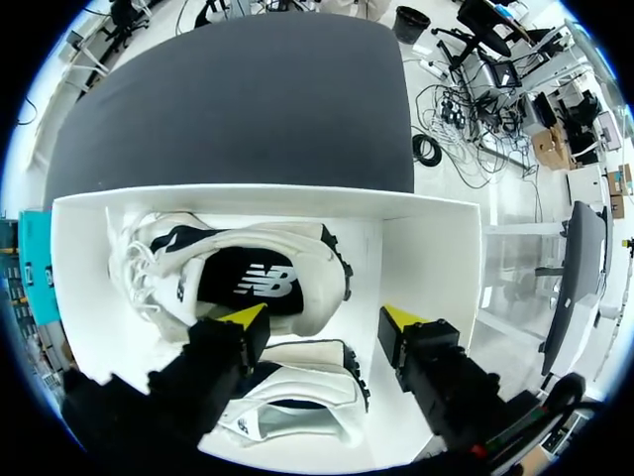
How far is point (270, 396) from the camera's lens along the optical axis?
13.1cm

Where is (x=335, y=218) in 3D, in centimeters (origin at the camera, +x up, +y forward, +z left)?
(1.3, 21.8, -1.2)

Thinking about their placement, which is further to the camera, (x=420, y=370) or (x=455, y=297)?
(x=455, y=297)

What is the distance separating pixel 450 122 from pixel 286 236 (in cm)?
138.9

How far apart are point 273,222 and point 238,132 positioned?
12.3 cm

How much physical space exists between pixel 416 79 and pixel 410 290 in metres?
1.477

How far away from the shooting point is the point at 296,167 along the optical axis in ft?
0.722

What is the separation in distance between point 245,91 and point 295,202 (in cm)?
21.1

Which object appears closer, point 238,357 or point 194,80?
point 238,357

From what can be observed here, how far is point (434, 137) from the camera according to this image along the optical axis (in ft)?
3.348

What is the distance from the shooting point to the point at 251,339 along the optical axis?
86 millimetres

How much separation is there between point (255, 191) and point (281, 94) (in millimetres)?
206

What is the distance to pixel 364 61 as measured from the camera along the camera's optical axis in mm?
227

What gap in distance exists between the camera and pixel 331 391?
0.142 meters

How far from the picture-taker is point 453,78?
1011mm

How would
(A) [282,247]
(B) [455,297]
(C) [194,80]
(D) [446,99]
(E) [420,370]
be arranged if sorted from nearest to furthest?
(E) [420,370] < (B) [455,297] < (A) [282,247] < (C) [194,80] < (D) [446,99]

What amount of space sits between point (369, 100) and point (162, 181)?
29.1 centimetres

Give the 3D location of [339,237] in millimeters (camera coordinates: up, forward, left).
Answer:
(-7, 218, -16)

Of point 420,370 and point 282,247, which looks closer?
point 420,370

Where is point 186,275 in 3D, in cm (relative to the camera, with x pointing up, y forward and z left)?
(-2.8, 11.0, 8.8)

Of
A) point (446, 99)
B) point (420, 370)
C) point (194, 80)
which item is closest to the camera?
point (420, 370)

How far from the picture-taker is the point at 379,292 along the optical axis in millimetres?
217

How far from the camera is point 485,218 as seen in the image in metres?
1.045
